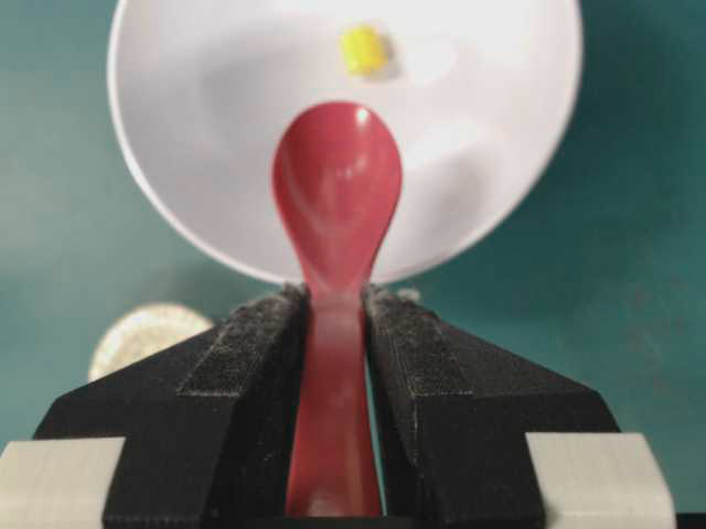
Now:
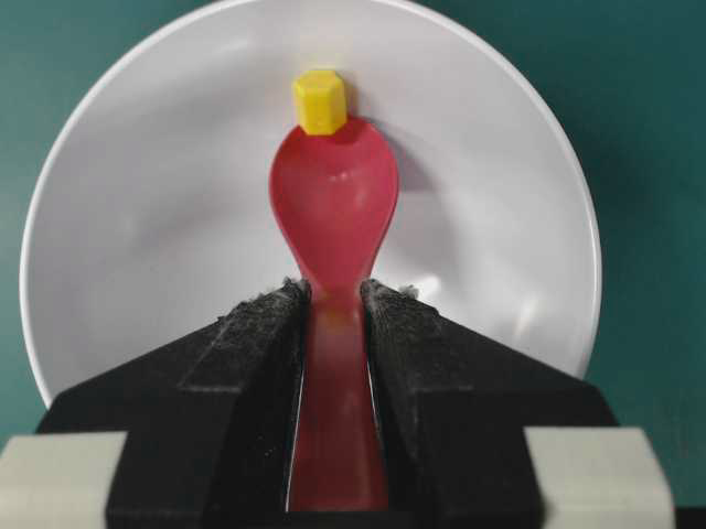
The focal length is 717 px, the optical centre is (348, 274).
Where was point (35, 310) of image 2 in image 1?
[123, 89]
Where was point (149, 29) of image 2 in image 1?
out of view
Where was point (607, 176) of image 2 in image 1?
out of view
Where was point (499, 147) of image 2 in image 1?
out of view
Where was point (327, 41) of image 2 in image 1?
out of view
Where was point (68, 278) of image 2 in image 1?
[148, 70]
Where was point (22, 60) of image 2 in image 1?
out of view
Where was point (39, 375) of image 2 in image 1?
[128, 139]
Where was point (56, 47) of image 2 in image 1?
out of view
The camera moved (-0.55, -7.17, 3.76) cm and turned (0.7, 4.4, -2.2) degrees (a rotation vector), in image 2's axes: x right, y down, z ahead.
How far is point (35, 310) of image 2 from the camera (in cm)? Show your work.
In image 1: (123, 89)
Lens distortion: small
Without the rotation = (123, 89) rotated by (-0.7, -4.4, 2.2) degrees = (69, 84)
Parallax in y = 84 - 310 = -226 px
Pixels from centre = 84 - 274 = -190 px
Depth = (focal length * move down - pixels from centre * move ahead) / parallax = (717 * (-7.17) - (-190) * 3.76) / (-226) = (-5140.89 - (-714.4)) / (-226) = -4426.49 / (-226) = 19.6 cm
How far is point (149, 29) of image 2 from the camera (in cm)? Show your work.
In image 1: out of view, so can't triangulate
Depth ~ 26.7 cm
